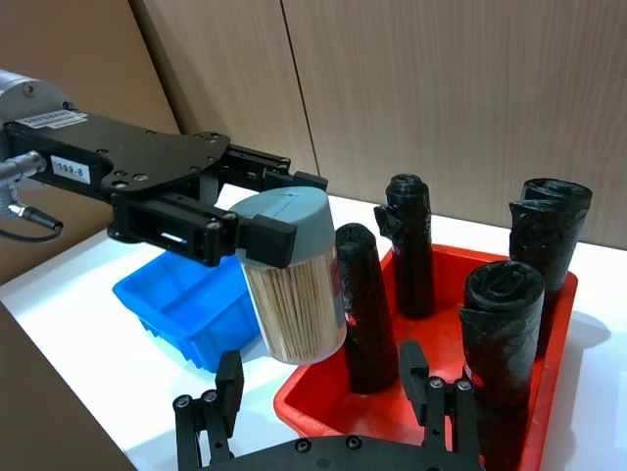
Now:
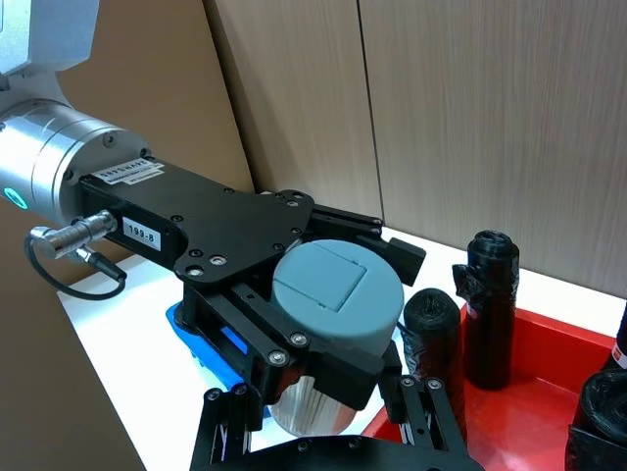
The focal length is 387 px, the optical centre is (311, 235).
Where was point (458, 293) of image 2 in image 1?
[381, 233]
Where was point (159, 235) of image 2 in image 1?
[87, 168]
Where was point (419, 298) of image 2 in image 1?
[341, 232]
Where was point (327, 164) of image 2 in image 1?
[264, 138]
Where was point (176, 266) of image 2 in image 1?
[103, 183]
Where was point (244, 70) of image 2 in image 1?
[172, 49]
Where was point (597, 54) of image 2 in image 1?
[484, 14]
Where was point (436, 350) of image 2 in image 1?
[357, 274]
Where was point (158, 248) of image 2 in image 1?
[87, 182]
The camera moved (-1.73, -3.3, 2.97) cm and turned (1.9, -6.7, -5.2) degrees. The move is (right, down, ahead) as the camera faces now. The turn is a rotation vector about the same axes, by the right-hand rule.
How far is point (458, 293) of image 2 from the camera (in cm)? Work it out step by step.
In image 1: (381, 233)
Lens distortion: small
Without the rotation = (381, 233) rotated by (-1.9, 6.7, 5.2) degrees = (428, 255)
Parallax in y = 255 - 293 = -38 px
Pixels from centre = 255 - 235 = 20 px
Depth = (focal length * move down - pixels from centre * move ahead) / parallax = (387 * (-3.3) - 20 * 2.97) / (-38) = (-1277.1 - 59.4) / (-38) = -1336.5 / (-38) = 35.2 cm
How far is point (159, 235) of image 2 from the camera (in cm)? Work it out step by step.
In image 1: (87, 168)
Lens distortion: small
Without the rotation = (87, 168) rotated by (-1.9, 6.7, 5.2) degrees = (151, 168)
Parallax in y = 168 - 235 = -67 px
Pixels from centre = 168 - 235 = -67 px
Depth = (focal length * move down - pixels from centre * move ahead) / parallax = (387 * (-3.3) - (-67) * 2.97) / (-67) = (-1277.1 - (-198.99)) / (-67) = -1078.11 / (-67) = 16.1 cm
